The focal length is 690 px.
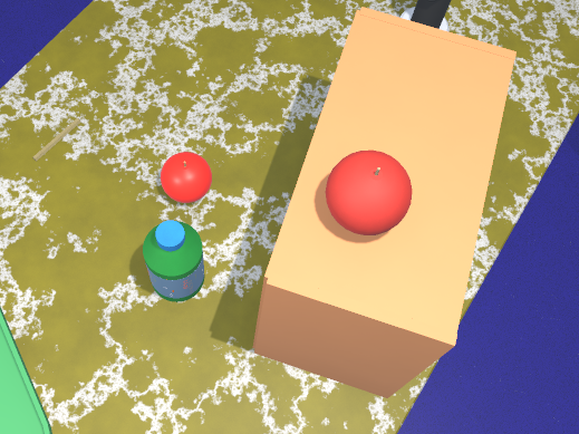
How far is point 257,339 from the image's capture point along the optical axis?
746mm

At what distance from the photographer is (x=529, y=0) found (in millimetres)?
1064

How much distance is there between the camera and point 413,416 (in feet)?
5.154

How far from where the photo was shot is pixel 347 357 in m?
0.697

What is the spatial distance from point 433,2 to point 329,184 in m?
0.459

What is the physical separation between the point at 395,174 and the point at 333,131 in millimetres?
107

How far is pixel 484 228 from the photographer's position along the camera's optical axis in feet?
2.944

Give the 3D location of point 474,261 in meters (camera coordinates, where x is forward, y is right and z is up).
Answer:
(0.877, 0.233, -0.056)

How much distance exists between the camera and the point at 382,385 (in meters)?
0.752

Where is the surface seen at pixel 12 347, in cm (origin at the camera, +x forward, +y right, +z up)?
(76.8, -31.2, -14.7)

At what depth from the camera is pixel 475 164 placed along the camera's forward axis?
63.8 centimetres

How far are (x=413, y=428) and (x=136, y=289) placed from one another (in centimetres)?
95.2

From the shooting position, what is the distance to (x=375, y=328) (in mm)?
589

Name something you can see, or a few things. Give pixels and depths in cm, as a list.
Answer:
- bottle [174,260]: 72.6 cm
